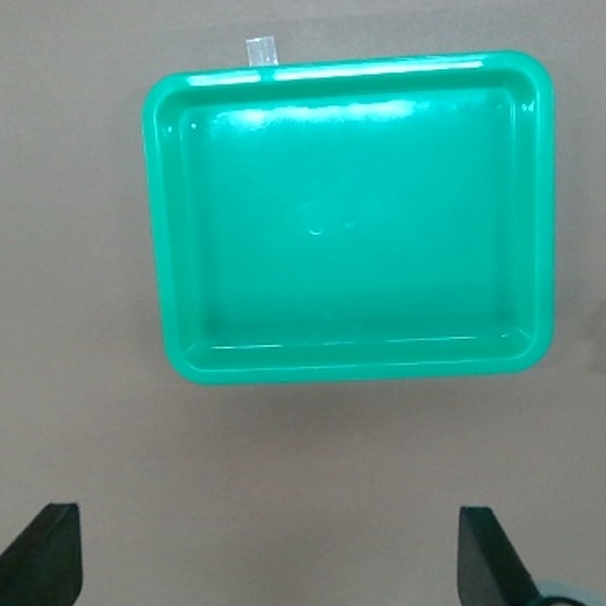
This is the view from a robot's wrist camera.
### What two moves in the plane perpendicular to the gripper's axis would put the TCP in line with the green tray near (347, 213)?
40 millimetres to the right, then 83 millimetres up

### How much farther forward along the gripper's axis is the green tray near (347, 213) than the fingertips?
407 millimetres

